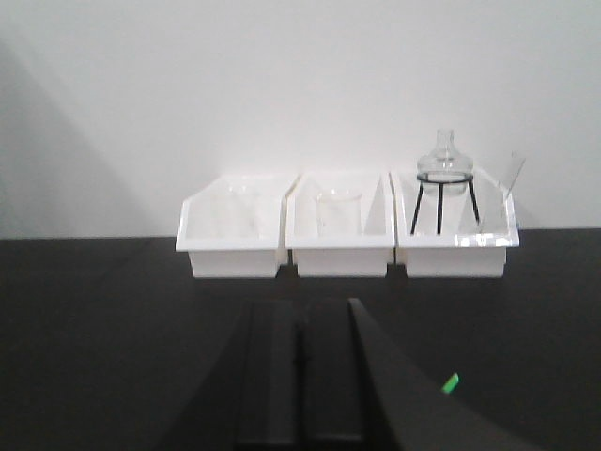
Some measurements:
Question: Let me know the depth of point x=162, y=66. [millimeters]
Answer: 835 millimetres.

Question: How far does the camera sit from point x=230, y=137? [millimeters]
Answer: 856 millimetres.

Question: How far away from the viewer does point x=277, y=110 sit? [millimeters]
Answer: 831 millimetres.

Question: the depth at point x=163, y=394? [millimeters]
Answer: 442 millimetres.

